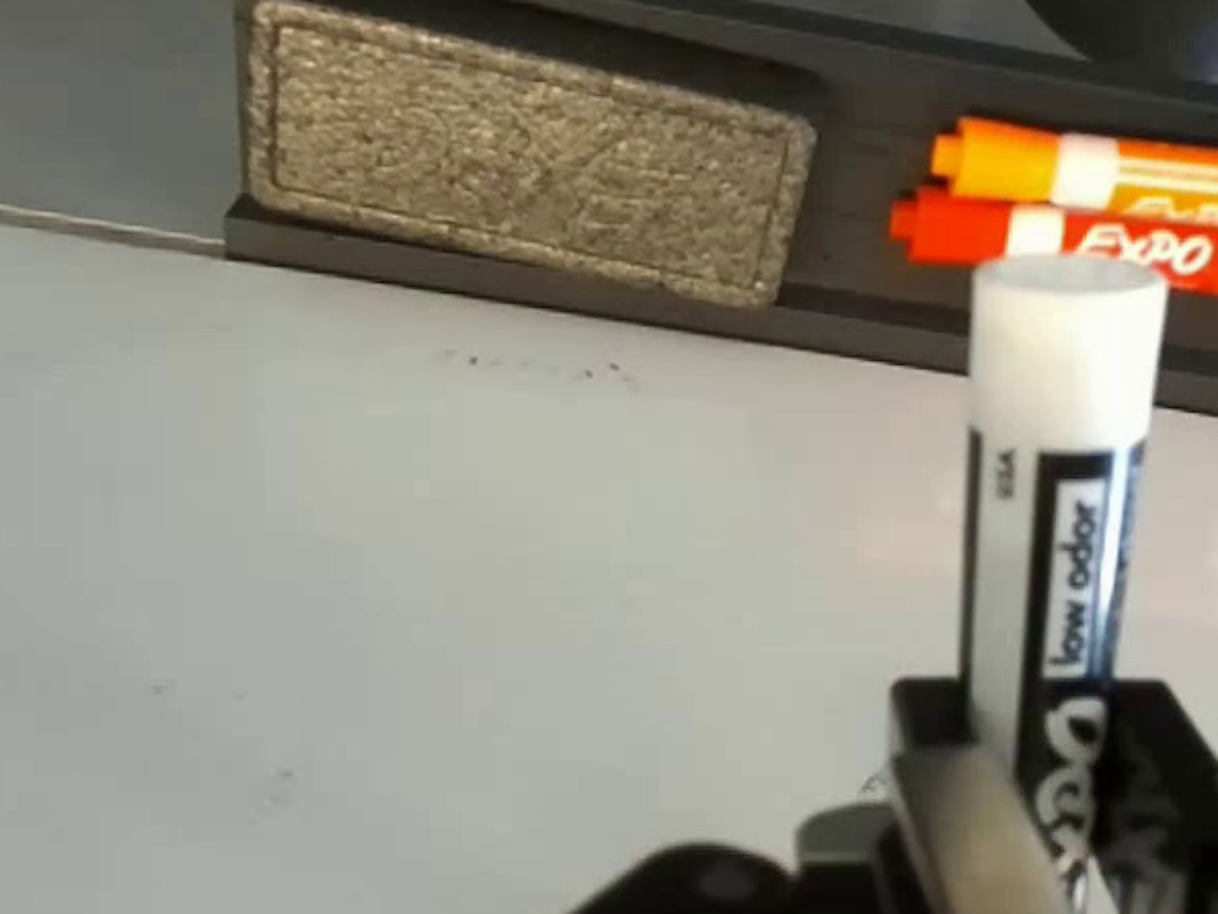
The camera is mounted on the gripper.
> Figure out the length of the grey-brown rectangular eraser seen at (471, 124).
12.7 cm
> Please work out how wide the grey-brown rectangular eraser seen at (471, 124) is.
5.6 cm
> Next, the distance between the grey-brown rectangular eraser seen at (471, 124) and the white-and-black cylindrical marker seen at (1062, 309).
24.3 cm
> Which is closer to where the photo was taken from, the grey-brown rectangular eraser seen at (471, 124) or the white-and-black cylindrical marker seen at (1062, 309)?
the white-and-black cylindrical marker
